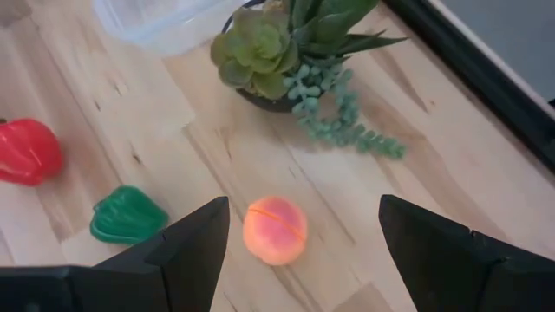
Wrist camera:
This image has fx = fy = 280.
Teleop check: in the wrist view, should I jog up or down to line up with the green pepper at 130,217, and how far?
down by 6.9 centimeters
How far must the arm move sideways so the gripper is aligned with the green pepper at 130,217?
left by 13.0 centimeters
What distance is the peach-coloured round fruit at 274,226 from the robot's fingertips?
11.0 centimeters
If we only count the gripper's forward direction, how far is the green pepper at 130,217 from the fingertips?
9.8 centimeters
